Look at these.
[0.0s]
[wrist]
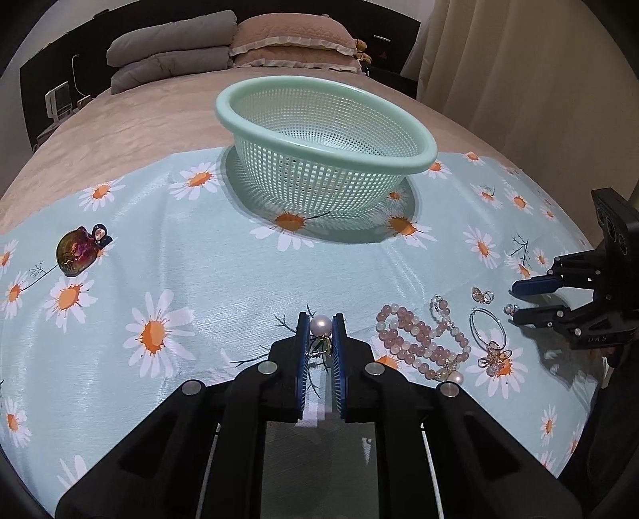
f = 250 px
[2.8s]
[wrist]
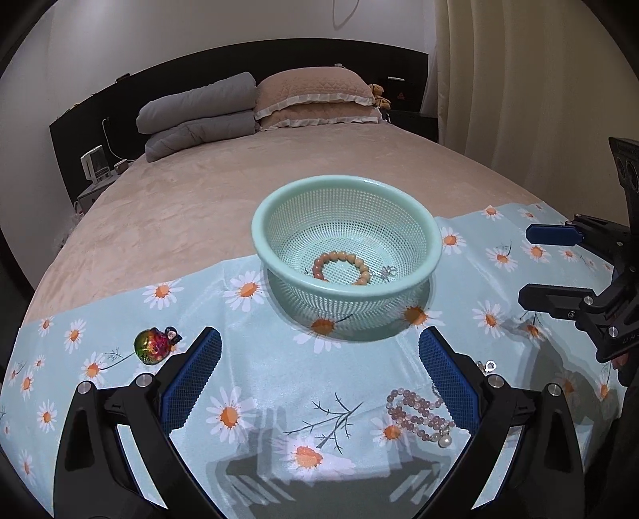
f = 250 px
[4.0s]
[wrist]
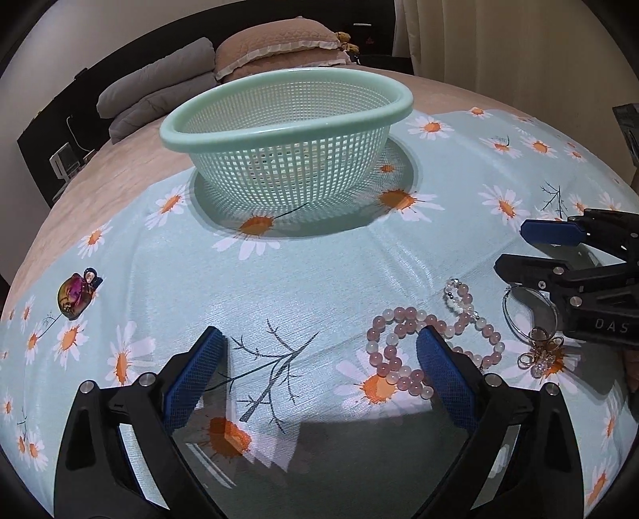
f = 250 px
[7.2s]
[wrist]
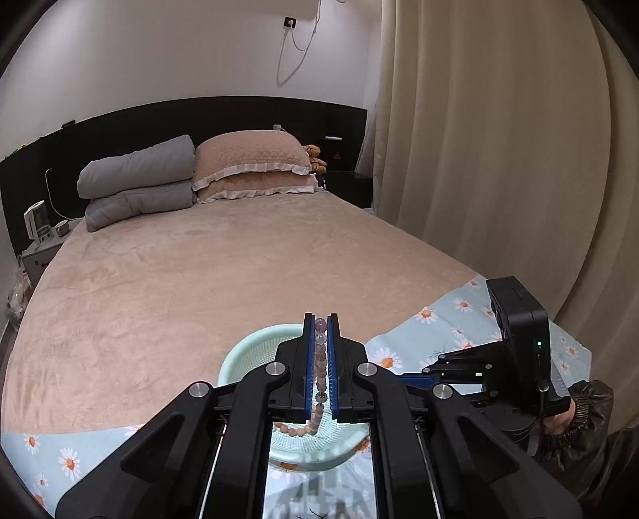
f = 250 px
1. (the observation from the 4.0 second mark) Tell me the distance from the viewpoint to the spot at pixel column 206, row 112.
19.7cm
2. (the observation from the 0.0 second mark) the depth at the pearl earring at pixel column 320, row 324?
12.9cm
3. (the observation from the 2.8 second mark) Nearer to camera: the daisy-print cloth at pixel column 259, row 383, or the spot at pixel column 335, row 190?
The daisy-print cloth at pixel column 259, row 383
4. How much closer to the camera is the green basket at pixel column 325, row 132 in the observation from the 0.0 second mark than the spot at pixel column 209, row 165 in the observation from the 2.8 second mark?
40.3cm
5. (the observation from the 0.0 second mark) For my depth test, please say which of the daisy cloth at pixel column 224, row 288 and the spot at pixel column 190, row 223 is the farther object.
The spot at pixel column 190, row 223
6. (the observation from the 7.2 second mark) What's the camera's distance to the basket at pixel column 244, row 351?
31.4cm
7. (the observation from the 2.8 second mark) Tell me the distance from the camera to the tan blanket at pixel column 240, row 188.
52.4cm
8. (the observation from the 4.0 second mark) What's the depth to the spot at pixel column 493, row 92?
79.3cm
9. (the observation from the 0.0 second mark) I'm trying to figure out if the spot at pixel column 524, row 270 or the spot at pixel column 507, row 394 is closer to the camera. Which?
The spot at pixel column 507, row 394
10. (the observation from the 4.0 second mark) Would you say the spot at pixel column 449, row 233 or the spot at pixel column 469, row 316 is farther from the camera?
The spot at pixel column 449, row 233
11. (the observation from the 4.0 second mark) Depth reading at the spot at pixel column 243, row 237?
15.9cm
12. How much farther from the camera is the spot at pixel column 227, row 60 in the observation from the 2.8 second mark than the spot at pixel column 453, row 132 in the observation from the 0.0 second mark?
53.7cm
